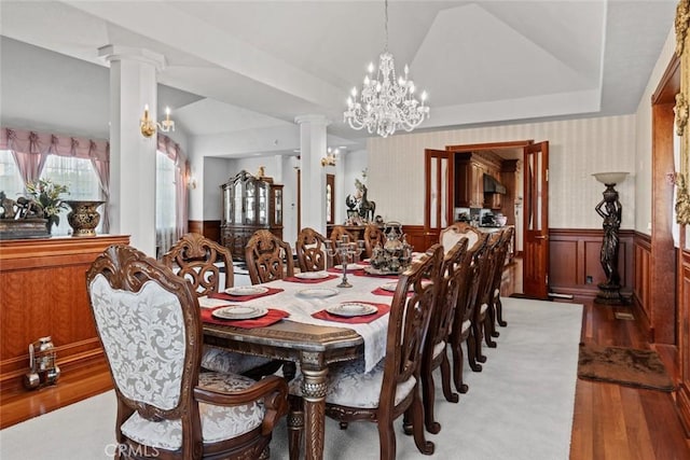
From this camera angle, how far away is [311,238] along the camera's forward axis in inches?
151

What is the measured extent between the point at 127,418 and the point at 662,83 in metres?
4.27

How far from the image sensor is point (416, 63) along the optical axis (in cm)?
609

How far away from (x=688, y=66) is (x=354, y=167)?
9.34 m

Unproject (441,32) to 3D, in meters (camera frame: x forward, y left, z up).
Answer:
(5.61, -1.21, 2.46)

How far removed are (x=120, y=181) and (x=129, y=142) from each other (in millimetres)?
335

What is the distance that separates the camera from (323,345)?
1.69 m

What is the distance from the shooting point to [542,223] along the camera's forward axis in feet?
20.4

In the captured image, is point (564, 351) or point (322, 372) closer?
point (322, 372)

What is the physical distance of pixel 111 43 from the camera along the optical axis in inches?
143

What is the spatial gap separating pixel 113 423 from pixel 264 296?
43.4 inches

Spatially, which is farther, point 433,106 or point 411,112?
point 433,106

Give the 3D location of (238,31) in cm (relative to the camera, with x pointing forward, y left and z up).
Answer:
(423, 100, 187)

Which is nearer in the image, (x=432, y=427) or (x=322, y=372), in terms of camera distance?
(x=322, y=372)

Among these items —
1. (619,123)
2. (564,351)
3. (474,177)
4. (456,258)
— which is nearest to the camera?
(456,258)

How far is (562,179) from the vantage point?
6.49 m

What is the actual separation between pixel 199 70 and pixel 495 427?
3912mm

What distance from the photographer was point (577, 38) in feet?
14.7

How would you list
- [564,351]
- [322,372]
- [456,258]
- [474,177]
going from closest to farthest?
[322,372] < [456,258] < [564,351] < [474,177]

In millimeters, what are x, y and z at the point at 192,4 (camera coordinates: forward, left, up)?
(3744, 1273, 1880)

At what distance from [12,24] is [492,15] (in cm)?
470

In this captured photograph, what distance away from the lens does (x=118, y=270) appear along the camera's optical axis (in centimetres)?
145

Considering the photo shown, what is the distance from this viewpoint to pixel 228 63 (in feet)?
13.9
